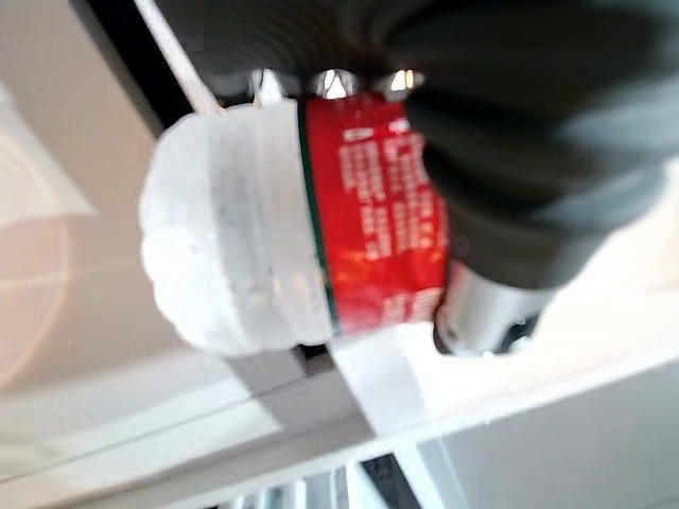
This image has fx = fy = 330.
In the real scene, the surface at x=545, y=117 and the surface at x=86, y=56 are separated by 182 mm, point to point.
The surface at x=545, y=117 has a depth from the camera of 45 mm.
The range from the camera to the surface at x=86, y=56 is 141 mm.
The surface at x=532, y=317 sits 83 mm from the camera.
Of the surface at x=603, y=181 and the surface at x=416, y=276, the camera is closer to the surface at x=603, y=181.
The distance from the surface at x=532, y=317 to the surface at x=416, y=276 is 30 mm.
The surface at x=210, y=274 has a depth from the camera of 81 mm.
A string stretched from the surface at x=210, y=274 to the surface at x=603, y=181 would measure 79 mm.
